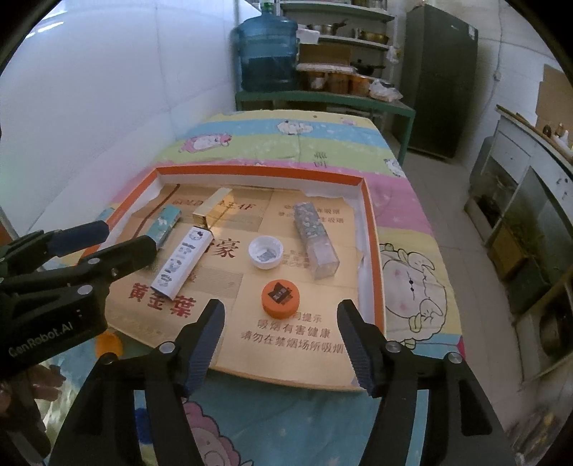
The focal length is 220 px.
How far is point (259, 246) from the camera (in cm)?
20.0
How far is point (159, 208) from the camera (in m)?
0.257
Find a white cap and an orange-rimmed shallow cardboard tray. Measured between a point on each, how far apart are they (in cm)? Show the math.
White cap: at (266, 252), depth: about 19.8 cm
Orange-rimmed shallow cardboard tray: at (371, 229), depth: about 19.6 cm
Offset across the image: about 10.0 cm
Depth offset = 19.8 - 19.6 = 0.2 cm
Straight-line distance = sqrt(offset across the image^2 + depth offset^2) = sqrt(10.0^2 + 0.2^2) = 10.0 cm
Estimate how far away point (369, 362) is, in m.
0.068
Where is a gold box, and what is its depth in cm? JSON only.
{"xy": [211, 208], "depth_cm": 22.4}
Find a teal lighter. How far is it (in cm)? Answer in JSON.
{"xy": [165, 222], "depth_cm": 21.7}
